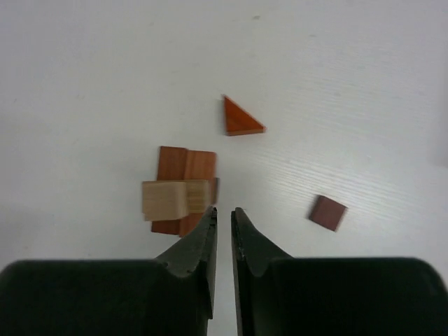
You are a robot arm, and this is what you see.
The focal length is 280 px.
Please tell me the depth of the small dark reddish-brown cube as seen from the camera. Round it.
Approx. 29cm

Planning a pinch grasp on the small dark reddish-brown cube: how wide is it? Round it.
Approx. 3cm

